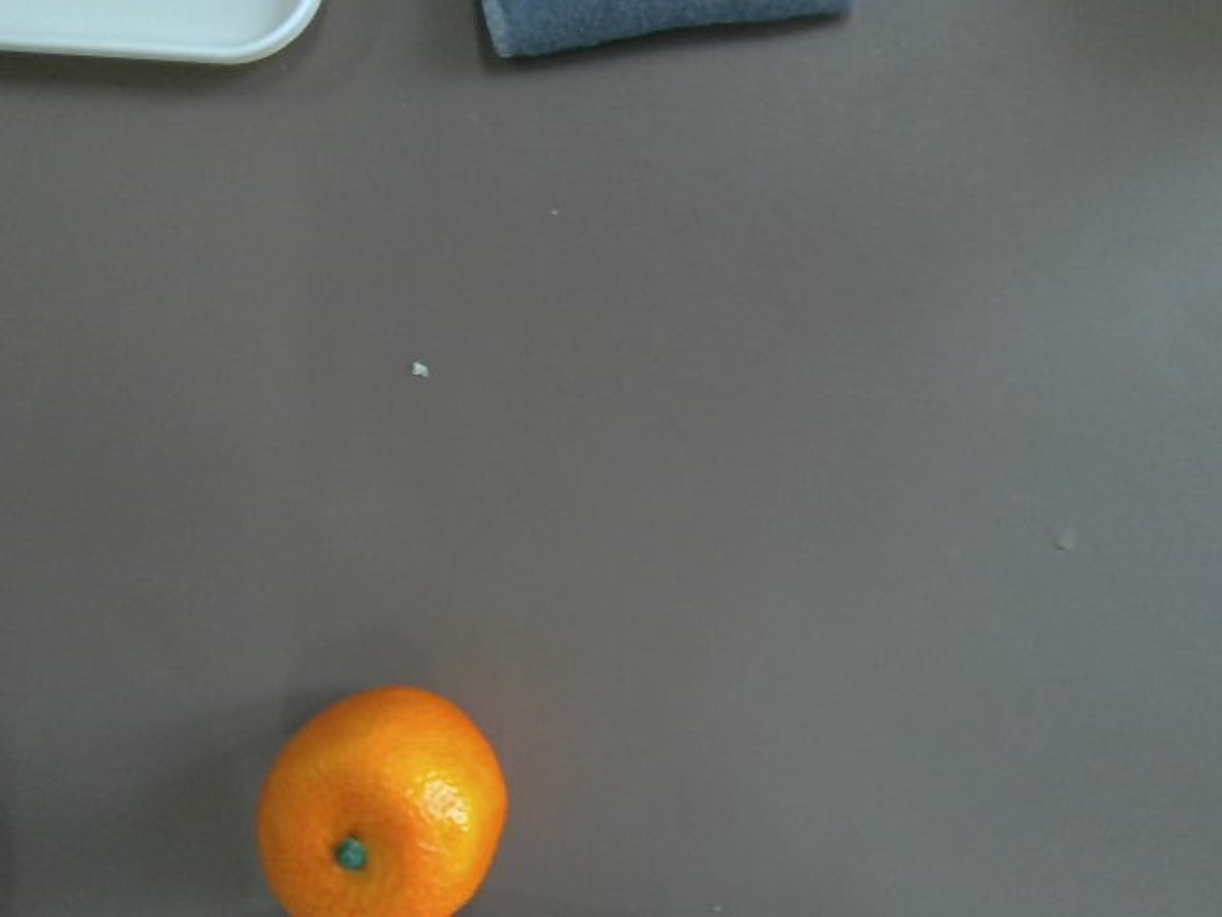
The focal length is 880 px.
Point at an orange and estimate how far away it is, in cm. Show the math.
Location: (384, 793)
Edge pixels: (260, 801), (505, 801)
Size in pixels = 505 − 260 = 245 px
Physical size ≈ 7.1 cm
Distance = focal length × physical size ÷ size in pixels = 880 × 7.1 ÷ 245 = 25.5 cm
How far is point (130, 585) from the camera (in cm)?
31.2
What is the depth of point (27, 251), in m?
0.318
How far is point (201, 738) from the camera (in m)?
0.308
